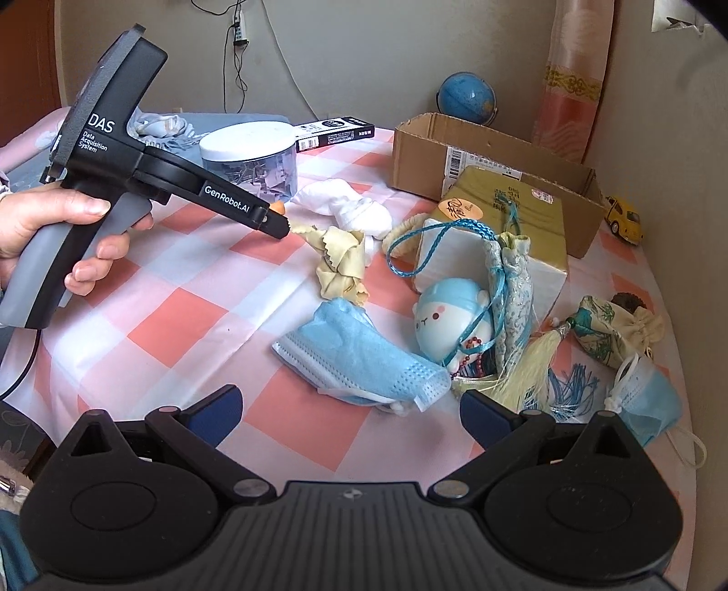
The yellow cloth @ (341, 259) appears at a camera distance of 209mm.
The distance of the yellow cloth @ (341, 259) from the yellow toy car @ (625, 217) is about 398mm.
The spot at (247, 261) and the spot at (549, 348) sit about 226mm from each other.
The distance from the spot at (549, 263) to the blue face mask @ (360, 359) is 126mm.
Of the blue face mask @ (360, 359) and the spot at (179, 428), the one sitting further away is the blue face mask @ (360, 359).
